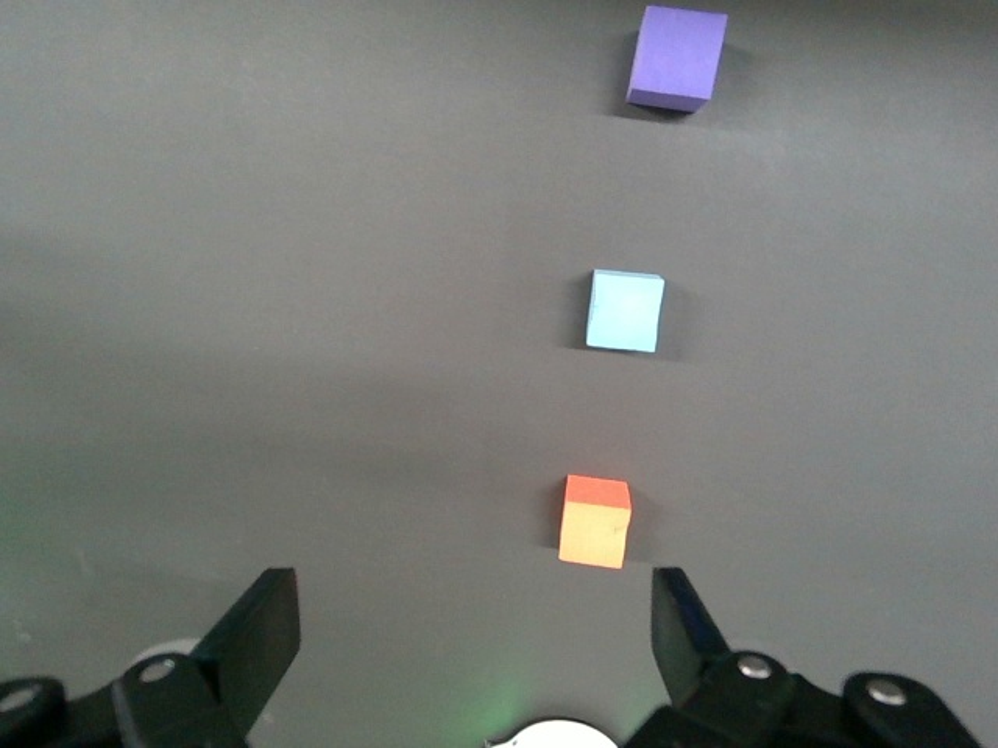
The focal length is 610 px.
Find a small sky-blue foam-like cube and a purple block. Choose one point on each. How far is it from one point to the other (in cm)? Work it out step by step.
Small sky-blue foam-like cube: at (626, 303), depth ≈ 50.2 cm
Purple block: at (677, 55), depth ≈ 45.7 cm
Offset across the image ≈ 18.7 cm
Depth offset = 50.2 - 45.7 = 4.5 cm
Total distance = √(offset across the image² + depth offset²) = √(18.7² + 4.5²) = 19.2 cm
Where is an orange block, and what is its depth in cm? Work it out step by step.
Location: (598, 502)
Edges: (590, 565), (601, 478)
Apparent size = √((601 - 590)² + (565 - 478)²) = 88 px
Actual size ≈ 8.3 cm
Distance = focal length × actual size / apparent size = 610 × 8.3 / 88 = 57.5 cm
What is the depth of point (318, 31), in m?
0.538
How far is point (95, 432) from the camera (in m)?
0.668
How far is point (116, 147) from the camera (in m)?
0.587
